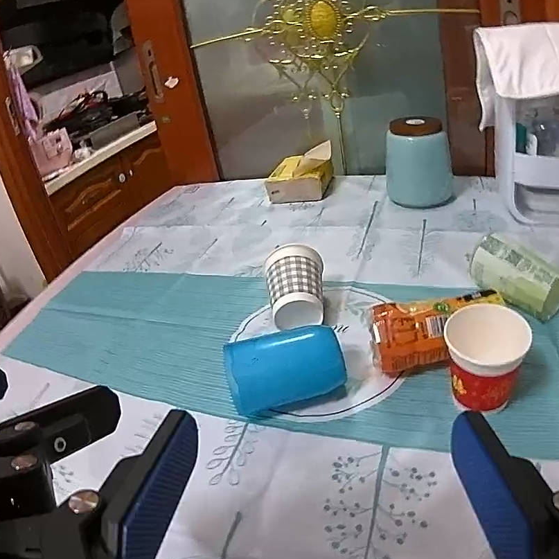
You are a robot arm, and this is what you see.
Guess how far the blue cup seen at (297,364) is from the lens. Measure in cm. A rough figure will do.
approx. 36 cm

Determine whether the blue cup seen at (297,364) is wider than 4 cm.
yes

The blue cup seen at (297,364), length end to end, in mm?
approx. 100 mm

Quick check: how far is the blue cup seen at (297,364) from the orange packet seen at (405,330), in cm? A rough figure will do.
approx. 10 cm

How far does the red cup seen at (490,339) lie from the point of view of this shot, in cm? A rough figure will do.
approx. 31 cm

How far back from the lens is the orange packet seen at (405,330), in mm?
approx. 358 mm

